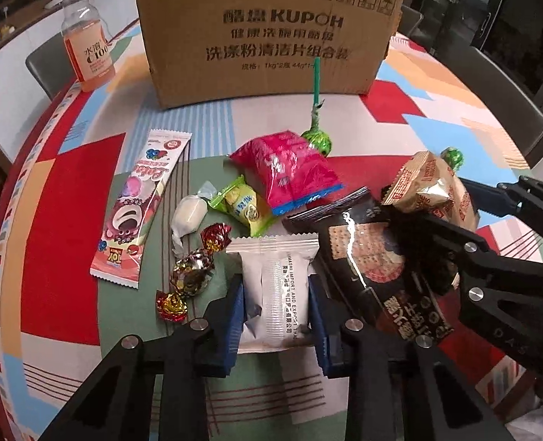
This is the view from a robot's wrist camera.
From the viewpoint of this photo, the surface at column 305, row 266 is 11.1 centimetres away.
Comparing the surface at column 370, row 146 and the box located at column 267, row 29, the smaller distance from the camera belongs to the box located at column 267, row 29.
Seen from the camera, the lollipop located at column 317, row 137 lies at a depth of 16.2 centimetres.
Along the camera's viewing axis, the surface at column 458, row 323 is 11.9 centimetres out.
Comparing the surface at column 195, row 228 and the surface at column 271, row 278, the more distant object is the surface at column 195, row 228.
